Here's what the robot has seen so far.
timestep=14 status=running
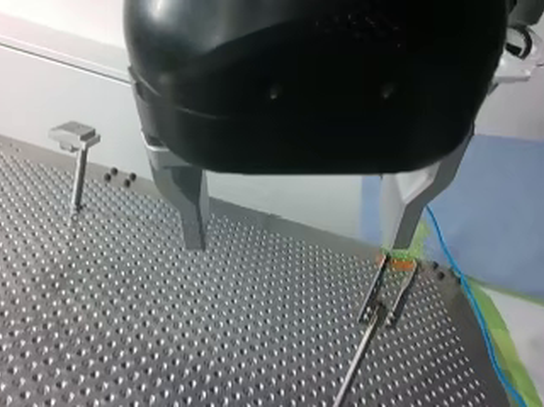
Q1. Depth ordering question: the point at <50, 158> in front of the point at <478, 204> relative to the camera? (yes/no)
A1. Yes.

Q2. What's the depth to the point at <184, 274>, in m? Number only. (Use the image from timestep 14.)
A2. 0.610

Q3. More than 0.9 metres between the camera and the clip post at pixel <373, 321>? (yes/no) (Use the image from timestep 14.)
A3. No.

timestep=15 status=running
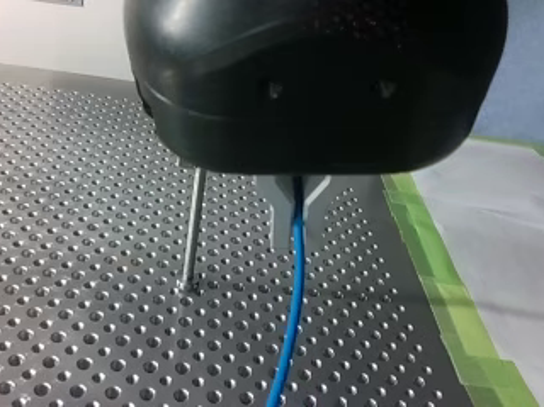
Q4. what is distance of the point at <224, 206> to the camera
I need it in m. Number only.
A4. 0.502

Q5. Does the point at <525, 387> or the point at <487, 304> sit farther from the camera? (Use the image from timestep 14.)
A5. point at <487, 304>

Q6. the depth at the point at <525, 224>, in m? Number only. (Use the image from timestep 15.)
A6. 0.598

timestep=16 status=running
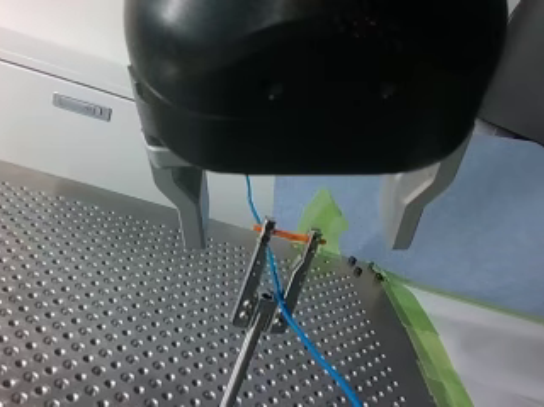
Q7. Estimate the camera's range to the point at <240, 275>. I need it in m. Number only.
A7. 0.575

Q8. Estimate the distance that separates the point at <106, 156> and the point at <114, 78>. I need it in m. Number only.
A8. 0.168

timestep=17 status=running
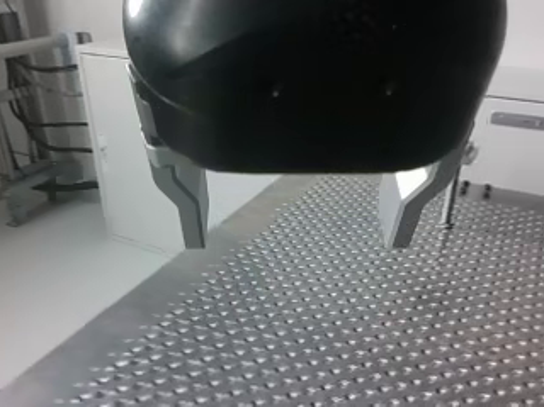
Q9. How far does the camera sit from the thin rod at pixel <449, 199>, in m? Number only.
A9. 0.641

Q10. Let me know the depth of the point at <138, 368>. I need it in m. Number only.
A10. 0.424

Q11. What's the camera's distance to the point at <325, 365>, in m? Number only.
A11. 0.433

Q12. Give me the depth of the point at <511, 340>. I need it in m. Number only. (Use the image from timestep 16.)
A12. 0.660

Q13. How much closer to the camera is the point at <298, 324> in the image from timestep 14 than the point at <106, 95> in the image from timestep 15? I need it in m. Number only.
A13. 0.088

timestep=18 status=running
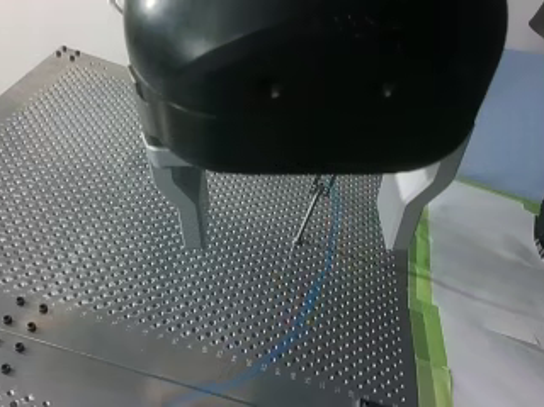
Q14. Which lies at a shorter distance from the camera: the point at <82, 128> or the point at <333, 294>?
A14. point at <333, 294>

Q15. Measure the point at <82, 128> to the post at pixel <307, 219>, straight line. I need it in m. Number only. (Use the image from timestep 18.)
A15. 0.452

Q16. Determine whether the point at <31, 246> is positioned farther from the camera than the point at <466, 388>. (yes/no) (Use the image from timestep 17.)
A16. Yes.

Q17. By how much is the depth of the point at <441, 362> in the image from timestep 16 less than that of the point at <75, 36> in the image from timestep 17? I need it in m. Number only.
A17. 1.318

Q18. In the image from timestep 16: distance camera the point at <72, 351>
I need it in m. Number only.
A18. 0.370

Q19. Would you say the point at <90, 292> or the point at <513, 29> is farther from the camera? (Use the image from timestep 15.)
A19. point at <513, 29>

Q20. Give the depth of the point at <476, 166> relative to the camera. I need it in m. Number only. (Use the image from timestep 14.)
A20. 1.154

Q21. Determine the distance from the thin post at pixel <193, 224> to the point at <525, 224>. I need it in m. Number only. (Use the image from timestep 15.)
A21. 0.419

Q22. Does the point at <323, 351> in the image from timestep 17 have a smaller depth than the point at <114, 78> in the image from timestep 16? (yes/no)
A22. Yes.

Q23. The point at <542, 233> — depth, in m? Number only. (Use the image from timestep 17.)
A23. 0.659

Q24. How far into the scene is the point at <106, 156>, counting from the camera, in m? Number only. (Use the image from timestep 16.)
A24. 1.047

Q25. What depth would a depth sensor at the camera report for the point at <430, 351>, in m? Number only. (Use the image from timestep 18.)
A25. 0.771

